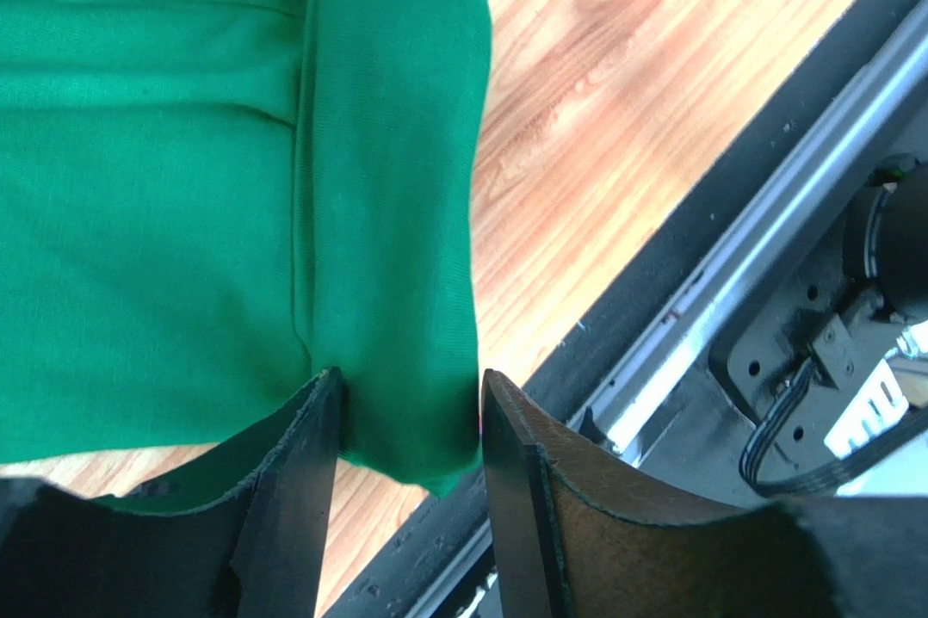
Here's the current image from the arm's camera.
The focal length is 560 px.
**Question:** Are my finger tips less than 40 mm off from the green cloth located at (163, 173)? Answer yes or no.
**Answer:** no

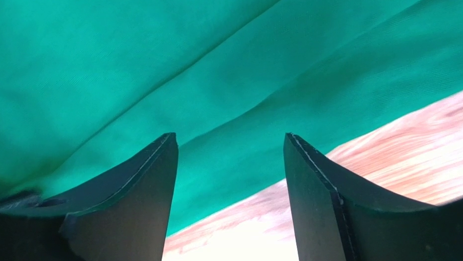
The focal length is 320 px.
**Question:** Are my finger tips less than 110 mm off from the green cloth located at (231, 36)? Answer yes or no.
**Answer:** yes

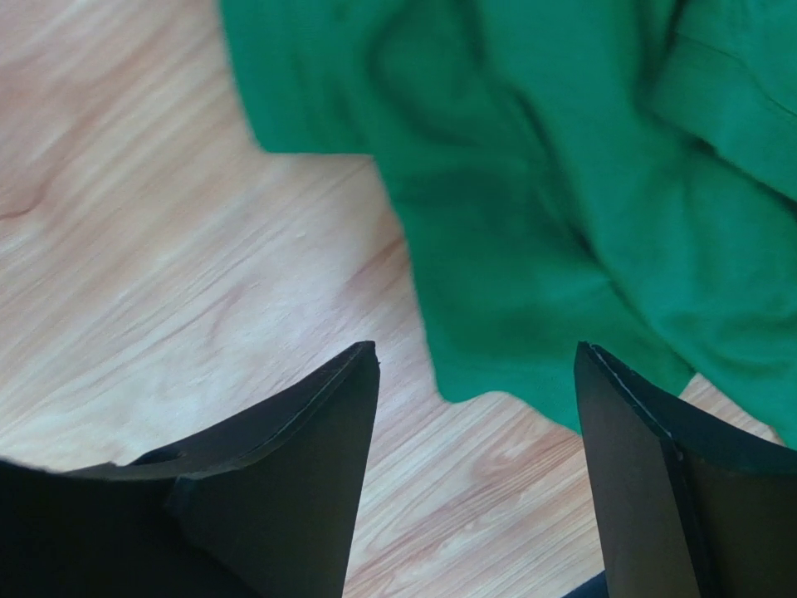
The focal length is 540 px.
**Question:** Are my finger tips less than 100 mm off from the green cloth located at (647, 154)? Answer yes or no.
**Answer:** yes

